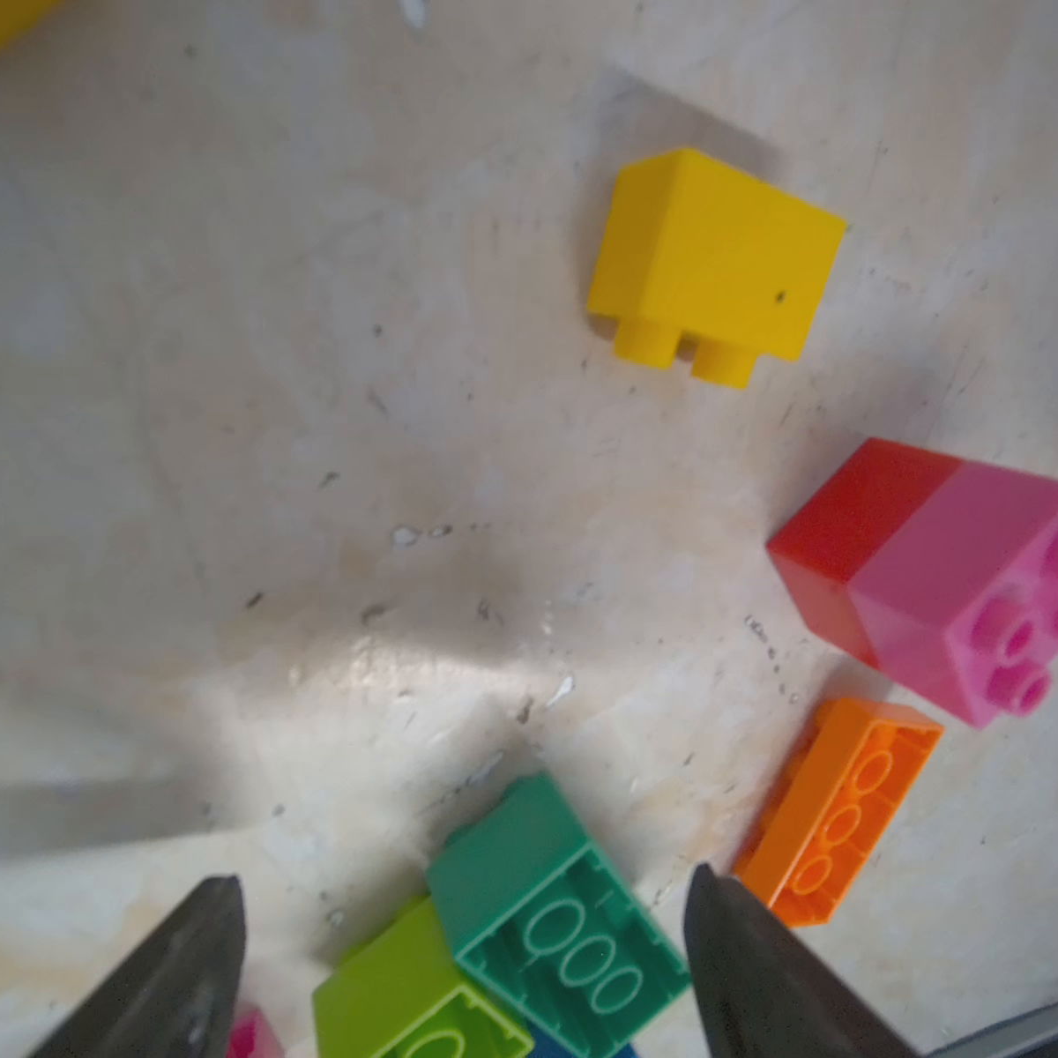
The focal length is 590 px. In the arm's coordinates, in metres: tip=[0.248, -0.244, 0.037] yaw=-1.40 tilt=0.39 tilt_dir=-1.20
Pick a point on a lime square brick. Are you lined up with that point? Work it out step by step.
Lime square brick: at (402, 991)
Spot straight below the gripper: (409, 795)
Error right in the picture ≈ -0.007 m
Error up in the picture ≈ -0.032 m
Picture right, in the arm's axes = (cos(yaw), sin(yaw)) = (cos(-1.40), sin(-1.40)) = (0.170, -0.985)
Picture up, in the arm's axes = (-sin(yaw), cos(yaw)) = (0.985, 0.170)
Move = error right × picture right + error up × picture up = -0.007 × (0.170, -0.985) + (-0.032) × (0.985, 0.170) = (-0.033, 0.001) m
New position = tip + move = (0.248, -0.244) + (-0.033, 0.001) = (0.215, -0.243) m
Distance to move = √((-0.033)² + 0.001²) = 0.033 m
Lined up (within 0.02 m)? 0.033 ≥ 0.02, so no
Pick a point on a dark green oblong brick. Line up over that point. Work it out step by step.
Dark green oblong brick: at (549, 908)
Spot straight below the gripper: (409, 795)
Error right in the picture ≈ 0.020 m
Error up in the picture ≈ -0.014 m
Picture right, in the arm's axes = (cos(yaw), sin(yaw)) = (cos(-1.40), sin(-1.40)) = (0.170, -0.985)
Picture up, in the arm's axes = (-sin(yaw), cos(yaw)) = (0.985, 0.170)
Move = error right × picture right + error up × picture up = 0.020 × (0.170, -0.985) + (-0.014) × (0.985, 0.170) = (-0.010, -0.022) m
New position = tip + move = (0.248, -0.244) + (-0.010, -0.022) = (0.238, -0.266) m
Distance to move = √((-0.010)² + (-0.022)²) = 0.024 m
Lined up already (within 0.02 m)? 0.024 ≥ 0.02, so no
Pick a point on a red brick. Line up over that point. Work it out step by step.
Red brick: at (838, 522)
Spot straight below the gripper: (409, 795)
Error right in the picture ≈ 0.087 m
Error up in the picture ≈ 0.045 m
Picture right, in the arm's axes = (cos(yaw), sin(yaw)) = (cos(-1.40), sin(-1.40)) = (0.170, -0.985)
Picture up, in the arm's axes = (-sin(yaw), cos(yaw)) = (0.985, 0.170)
Move = error right × picture right + error up × picture up = 0.087 × (0.170, -0.985) + 0.045 × (0.985, 0.170) = (0.059, -0.078) m
New position = tip + move = (0.248, -0.244) + (0.059, -0.078) = (0.307, -0.322) m
Distance to move = √(0.059² + (-0.078)²) = 0.098 m
Lined up already (within 0.02 m)? 0.098 ≥ 0.02, so no
